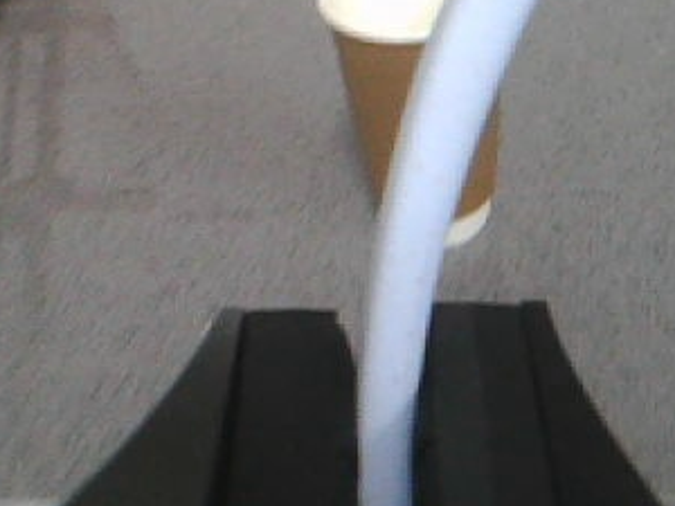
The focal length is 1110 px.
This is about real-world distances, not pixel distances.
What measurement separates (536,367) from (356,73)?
0.396 meters

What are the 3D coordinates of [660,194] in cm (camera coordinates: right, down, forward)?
(16.3, -2.9, 55.9)

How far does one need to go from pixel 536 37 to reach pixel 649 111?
0.093 m

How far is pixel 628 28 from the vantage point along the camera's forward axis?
0.680 m

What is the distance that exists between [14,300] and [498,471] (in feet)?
1.642

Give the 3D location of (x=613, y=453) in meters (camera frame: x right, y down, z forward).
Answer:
(0.023, 0.016, 0.094)

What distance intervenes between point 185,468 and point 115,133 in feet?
1.941

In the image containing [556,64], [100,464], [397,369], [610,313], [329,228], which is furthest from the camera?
[556,64]

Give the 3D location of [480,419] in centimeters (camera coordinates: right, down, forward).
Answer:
(1.2, 1.4, 9.8)

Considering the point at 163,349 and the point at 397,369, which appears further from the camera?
the point at 163,349

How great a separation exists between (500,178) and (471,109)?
49.2cm

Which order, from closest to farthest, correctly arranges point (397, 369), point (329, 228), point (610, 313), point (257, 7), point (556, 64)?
point (397, 369)
point (610, 313)
point (329, 228)
point (556, 64)
point (257, 7)

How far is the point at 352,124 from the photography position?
2.091 feet

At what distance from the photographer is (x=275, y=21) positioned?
2.426ft

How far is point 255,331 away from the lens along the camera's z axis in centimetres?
11.4

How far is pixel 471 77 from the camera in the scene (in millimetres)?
98

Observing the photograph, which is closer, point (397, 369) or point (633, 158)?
point (397, 369)

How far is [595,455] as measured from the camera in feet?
0.306

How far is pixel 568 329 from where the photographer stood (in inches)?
19.66

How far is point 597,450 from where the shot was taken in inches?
3.70

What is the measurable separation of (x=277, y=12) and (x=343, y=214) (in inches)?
8.90

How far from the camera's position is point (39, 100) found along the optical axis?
27.54 inches

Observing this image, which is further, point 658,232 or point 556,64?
point 556,64
